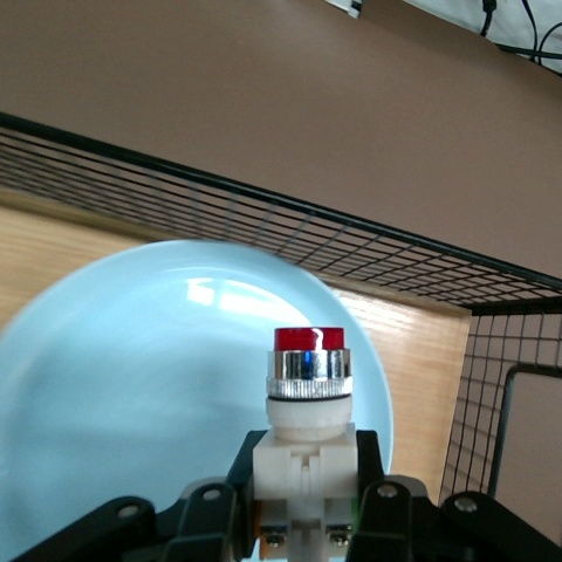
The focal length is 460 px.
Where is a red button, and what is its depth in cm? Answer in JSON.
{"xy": [288, 338], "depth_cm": 14.2}
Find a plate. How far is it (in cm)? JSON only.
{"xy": [120, 386], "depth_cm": 21.1}
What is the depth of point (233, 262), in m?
0.219
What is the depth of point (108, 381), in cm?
20.9
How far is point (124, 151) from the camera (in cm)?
14.1
